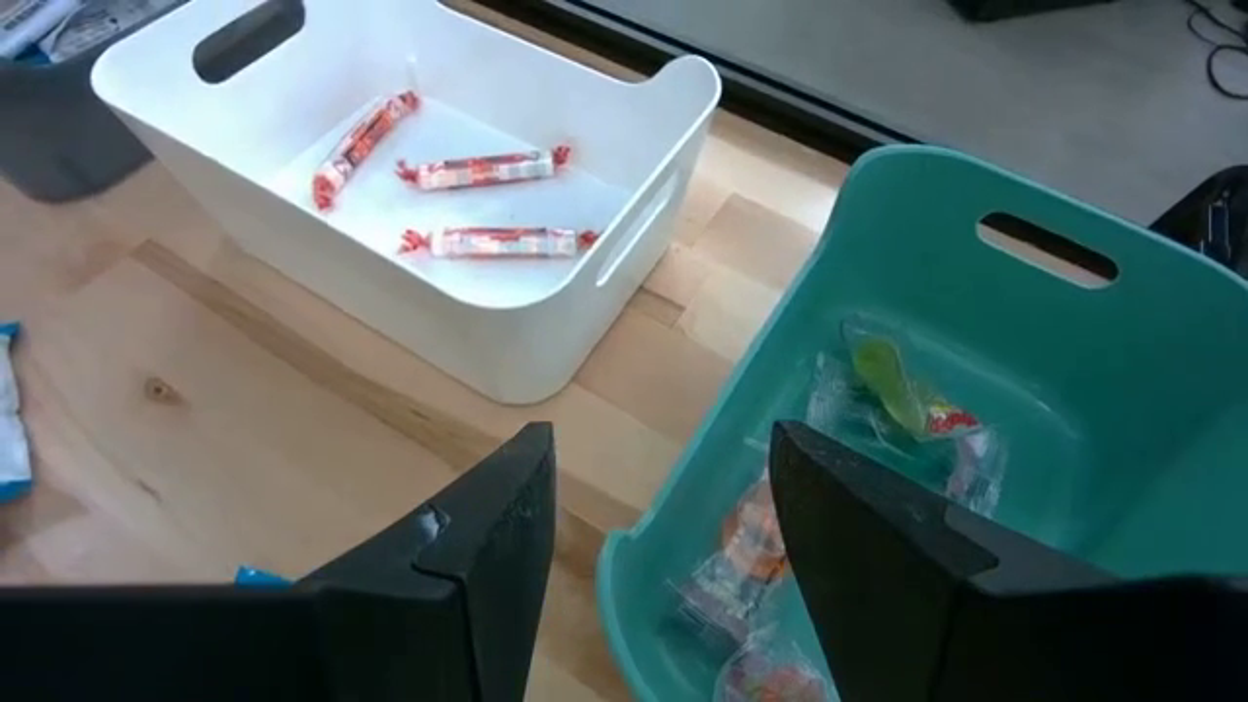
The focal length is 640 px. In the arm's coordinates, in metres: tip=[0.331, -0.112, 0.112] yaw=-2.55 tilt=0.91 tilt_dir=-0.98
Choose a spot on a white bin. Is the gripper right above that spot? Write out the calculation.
White bin: at (509, 320)
Spot straight below the gripper: (656, 570)
Error right in the image ~ -0.042 m
Error up in the image ~ 0.061 m
Image right, in the arm's axes = (cos(yaw), sin(yaw)) = (cos(-2.55), sin(-2.55)) = (-0.830, -0.558)
Image up, in the arm's axes = (-sin(yaw), cos(yaw)) = (0.558, -0.830)
Move = error right * image right + error up * image up = -0.042 * (-0.830, -0.558) + 0.061 * (0.558, -0.830) = (0.069, -0.027) m
Target = tip + move = (0.331, -0.112) + (0.069, -0.027) = (0.400, -0.139) m
Length of the move = sqrt(0.069**2 + (-0.027)**2) = 0.074 m
Lined up (within 0.02 m)? 0.074 >= 0.02, so no
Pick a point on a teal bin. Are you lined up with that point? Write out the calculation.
Teal bin: at (1098, 369)
Spot straight below the gripper: (656, 570)
Error right in the image ~ 0.165 m
Error up in the image ~ 0.073 m
Image right, in the arm's axes = (cos(yaw), sin(yaw)) = (cos(-2.55), sin(-2.55)) = (-0.830, -0.558)
Image up, in the arm's axes = (-sin(yaw), cos(yaw)) = (0.558, -0.830)
Move = error right * image right + error up * image up = 0.165 * (-0.830, -0.558) + 0.073 * (0.558, -0.830) = (-0.096, -0.153) m
Target = tip + move = (0.331, -0.112) + (-0.096, -0.153) = (0.235, -0.265) m
Length of the move = sqrt((-0.096)**2 + (-0.153)**2) = 0.181 m
Lined up (within 0.02 m)? 0.181 >= 0.02, so no
